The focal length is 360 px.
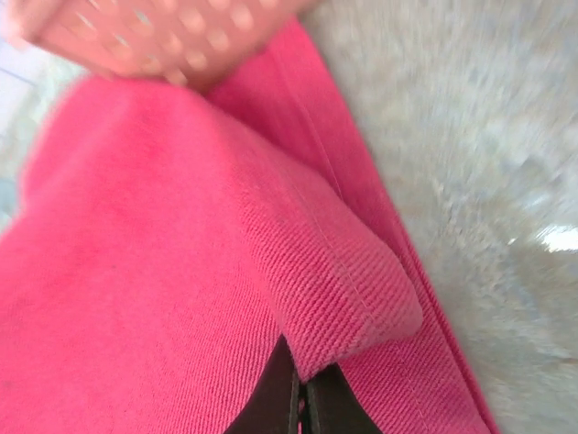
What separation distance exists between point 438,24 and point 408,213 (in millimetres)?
71

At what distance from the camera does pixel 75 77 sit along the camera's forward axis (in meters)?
0.300

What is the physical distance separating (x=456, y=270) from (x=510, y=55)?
0.237 feet

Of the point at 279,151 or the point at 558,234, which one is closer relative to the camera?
the point at 558,234

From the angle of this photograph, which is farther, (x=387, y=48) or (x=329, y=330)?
(x=387, y=48)

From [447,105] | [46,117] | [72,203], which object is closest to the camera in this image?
[447,105]

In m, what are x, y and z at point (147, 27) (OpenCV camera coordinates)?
(-0.058, -0.078, 0.147)

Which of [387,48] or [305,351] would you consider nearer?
[305,351]

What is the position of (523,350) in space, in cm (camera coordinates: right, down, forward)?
(6.7, 3.9, 10.1)

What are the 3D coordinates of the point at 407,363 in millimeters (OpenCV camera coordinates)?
(37, 46, 111)

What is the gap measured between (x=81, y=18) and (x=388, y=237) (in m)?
0.139

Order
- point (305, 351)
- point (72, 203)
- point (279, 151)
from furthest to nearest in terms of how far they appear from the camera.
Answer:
point (72, 203) → point (279, 151) → point (305, 351)

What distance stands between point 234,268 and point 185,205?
39 millimetres

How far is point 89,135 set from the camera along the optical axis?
0.180 metres

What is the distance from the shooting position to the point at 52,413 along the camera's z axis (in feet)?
0.599

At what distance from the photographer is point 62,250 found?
0.183m

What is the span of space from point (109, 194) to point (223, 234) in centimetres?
6.9

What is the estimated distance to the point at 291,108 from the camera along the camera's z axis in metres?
0.159

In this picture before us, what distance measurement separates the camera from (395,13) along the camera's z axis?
0.466 feet

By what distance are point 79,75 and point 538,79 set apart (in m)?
0.320

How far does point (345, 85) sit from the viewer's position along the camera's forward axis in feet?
0.491

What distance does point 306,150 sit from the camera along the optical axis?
0.151 meters

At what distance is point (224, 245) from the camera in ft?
0.477
